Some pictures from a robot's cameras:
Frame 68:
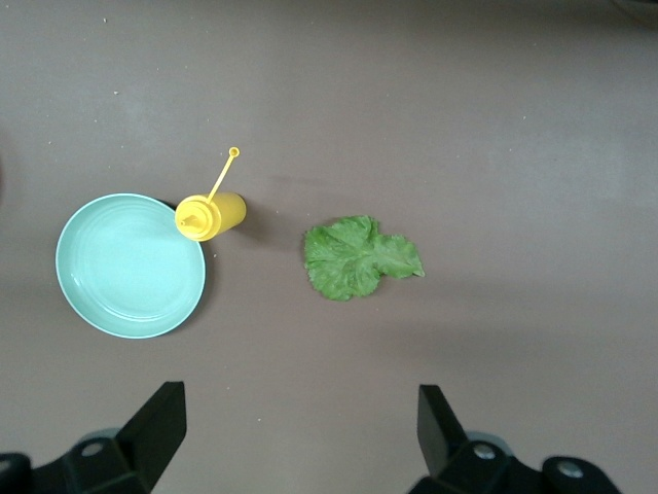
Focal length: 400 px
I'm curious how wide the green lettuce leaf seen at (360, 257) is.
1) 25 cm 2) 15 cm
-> 2)
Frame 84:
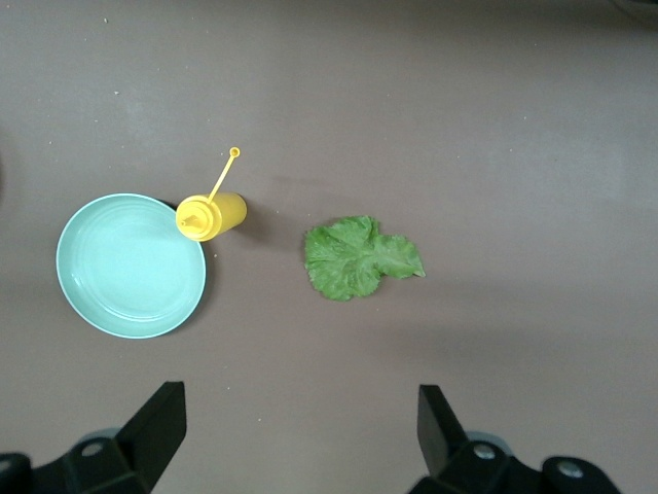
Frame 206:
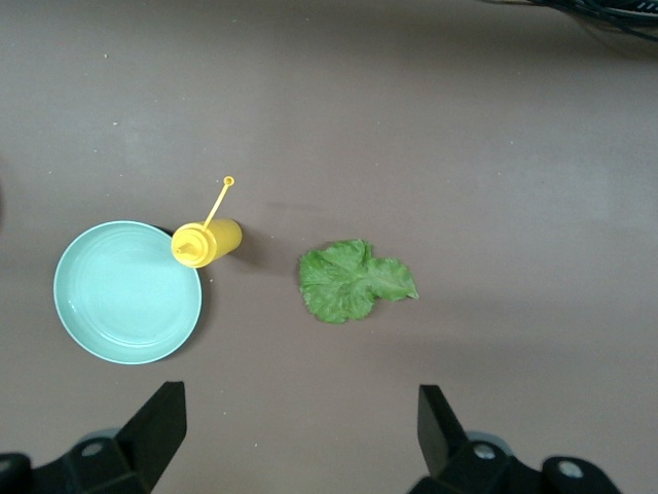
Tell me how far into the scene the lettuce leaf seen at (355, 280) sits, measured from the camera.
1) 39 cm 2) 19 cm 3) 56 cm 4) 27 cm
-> 3)
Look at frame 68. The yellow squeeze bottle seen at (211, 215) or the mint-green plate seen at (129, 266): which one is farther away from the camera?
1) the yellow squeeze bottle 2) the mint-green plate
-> 2)
